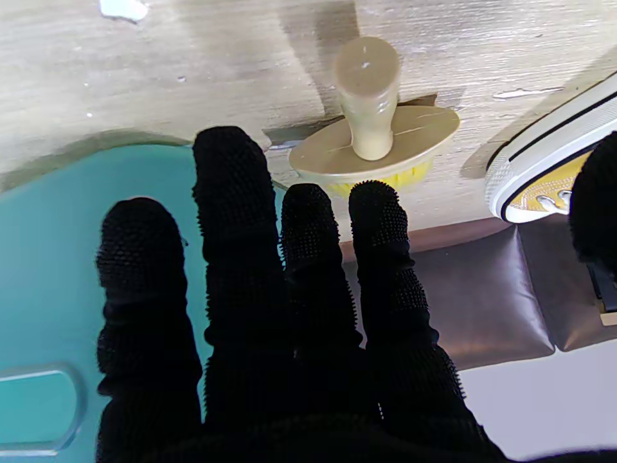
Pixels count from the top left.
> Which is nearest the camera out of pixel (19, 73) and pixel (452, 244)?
Pixel (19, 73)
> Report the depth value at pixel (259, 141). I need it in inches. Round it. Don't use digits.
Seven inches
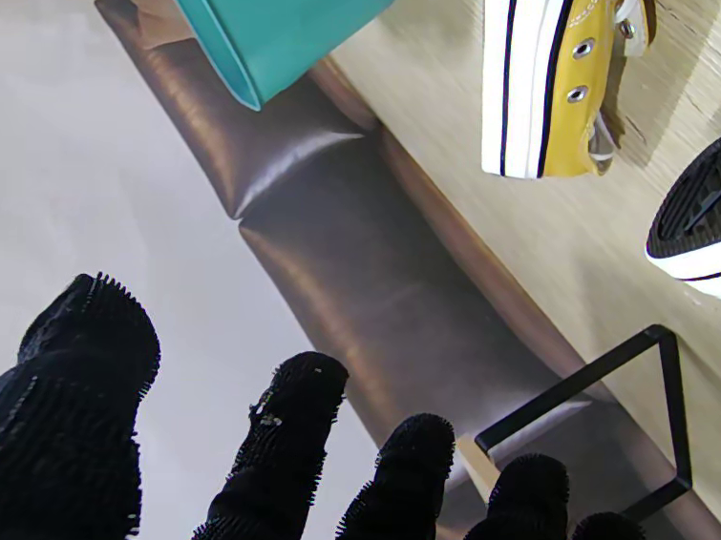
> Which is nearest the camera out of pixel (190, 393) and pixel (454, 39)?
Pixel (454, 39)
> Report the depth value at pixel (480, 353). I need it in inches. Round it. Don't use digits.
Twenty-two inches
